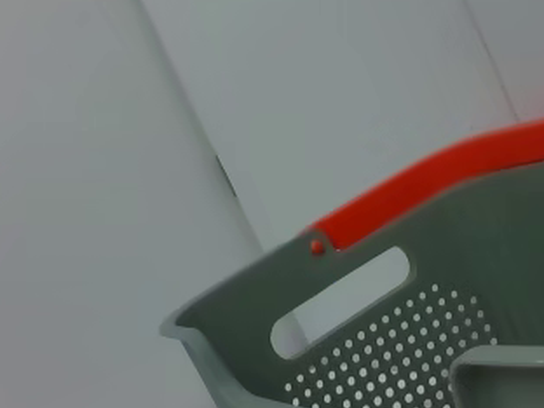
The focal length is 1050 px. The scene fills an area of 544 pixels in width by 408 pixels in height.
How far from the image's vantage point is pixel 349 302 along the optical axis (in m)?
0.969

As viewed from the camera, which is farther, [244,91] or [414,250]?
[244,91]

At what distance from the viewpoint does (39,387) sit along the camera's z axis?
94.9cm

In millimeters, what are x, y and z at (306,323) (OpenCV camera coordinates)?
(34, 119, 1046)

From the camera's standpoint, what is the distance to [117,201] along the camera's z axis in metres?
0.985

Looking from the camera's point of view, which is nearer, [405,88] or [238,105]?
[405,88]

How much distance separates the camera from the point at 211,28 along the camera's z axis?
934mm

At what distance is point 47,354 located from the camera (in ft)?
3.128

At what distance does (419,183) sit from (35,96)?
422 millimetres

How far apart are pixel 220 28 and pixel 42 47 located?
0.170m

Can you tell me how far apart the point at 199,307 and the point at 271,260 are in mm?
60

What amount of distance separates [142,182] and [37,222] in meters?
0.105

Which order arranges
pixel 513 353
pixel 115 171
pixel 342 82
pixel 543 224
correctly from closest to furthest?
pixel 513 353
pixel 543 224
pixel 342 82
pixel 115 171

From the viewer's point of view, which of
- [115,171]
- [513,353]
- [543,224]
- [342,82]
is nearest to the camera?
[513,353]

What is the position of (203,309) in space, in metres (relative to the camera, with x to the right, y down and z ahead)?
(-0.039, 0.060, 0.602)

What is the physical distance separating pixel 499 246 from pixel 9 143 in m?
0.470

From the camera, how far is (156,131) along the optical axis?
1.004m

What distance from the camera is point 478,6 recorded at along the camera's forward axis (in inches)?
27.01

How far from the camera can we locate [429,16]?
725mm

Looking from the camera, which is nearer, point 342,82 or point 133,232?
point 342,82

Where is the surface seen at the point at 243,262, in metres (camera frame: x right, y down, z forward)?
(-0.028, 0.057, 1.034)

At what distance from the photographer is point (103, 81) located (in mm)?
986

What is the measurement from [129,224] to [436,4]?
39.8 centimetres
